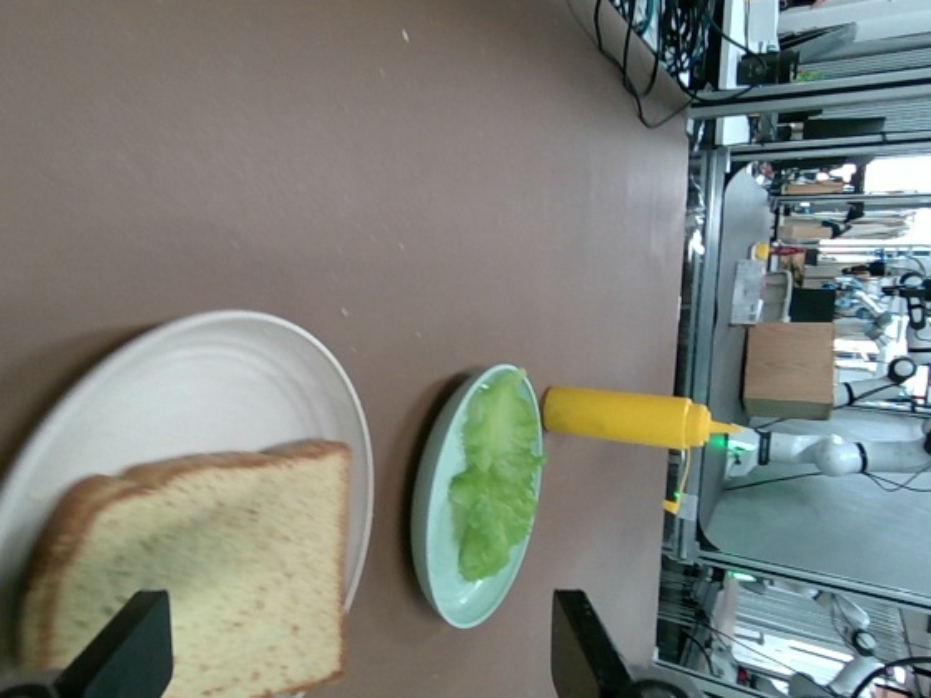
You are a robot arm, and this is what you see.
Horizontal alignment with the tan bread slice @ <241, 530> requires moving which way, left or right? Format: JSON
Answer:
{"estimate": "left"}
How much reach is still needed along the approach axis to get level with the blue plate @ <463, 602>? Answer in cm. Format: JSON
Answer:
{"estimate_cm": 32.3}
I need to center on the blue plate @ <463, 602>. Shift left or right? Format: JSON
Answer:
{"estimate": "right"}
